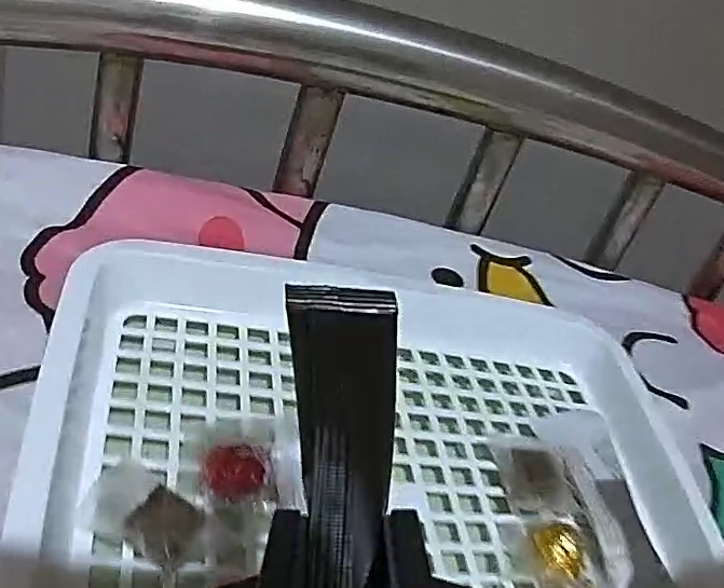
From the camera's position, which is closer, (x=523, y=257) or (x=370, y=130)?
(x=523, y=257)

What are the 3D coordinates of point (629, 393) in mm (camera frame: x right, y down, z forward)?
(156, 55, 361)

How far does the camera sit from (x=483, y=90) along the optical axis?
17.07 inches

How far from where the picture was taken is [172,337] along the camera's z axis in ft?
1.03

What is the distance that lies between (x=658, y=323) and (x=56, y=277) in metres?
0.44

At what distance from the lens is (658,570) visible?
287mm

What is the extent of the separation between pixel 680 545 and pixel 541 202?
4.919 ft

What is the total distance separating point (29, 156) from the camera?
38.4 centimetres

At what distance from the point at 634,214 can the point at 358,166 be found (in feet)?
3.63

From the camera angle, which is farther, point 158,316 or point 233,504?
point 158,316

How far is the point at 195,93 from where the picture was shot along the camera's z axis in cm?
142.1

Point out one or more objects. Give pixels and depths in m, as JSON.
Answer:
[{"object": "metal headboard rail", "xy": [245, 16], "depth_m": 0.376}, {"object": "white lattice tray", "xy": [51, 437], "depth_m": 0.219}, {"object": "red wrapped candy", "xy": [236, 469], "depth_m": 0.244}, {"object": "brown wrapped candy", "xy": [164, 518], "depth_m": 0.217}]

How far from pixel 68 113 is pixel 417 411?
1.40 metres

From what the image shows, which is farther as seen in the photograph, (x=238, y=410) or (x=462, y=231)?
(x=462, y=231)

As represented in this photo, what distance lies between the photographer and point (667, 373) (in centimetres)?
43.8

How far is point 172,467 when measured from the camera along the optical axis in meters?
0.25

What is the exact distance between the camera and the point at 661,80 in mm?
1549

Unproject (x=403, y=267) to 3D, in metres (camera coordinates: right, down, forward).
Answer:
(0.027, -0.018, 0.442)
